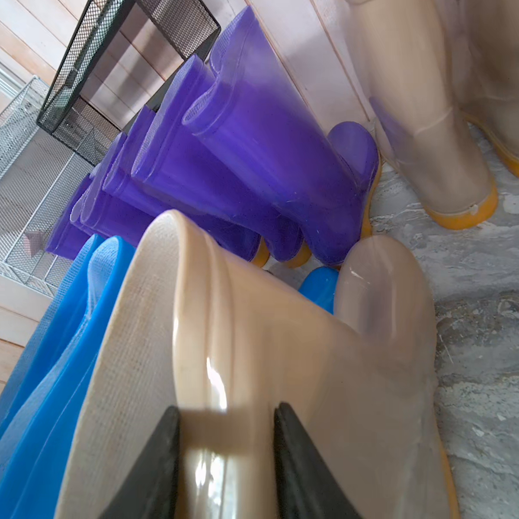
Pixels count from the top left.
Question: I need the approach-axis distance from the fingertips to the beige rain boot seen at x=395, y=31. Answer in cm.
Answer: ~14.2 cm

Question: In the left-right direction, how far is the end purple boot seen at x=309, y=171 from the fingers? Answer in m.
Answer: right by 0.073 m

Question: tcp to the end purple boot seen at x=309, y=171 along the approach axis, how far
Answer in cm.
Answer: ~22.0 cm

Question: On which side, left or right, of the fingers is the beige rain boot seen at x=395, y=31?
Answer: right

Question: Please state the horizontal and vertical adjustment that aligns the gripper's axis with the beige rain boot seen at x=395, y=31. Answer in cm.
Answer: right by 9.4 cm; up by 12.1 cm

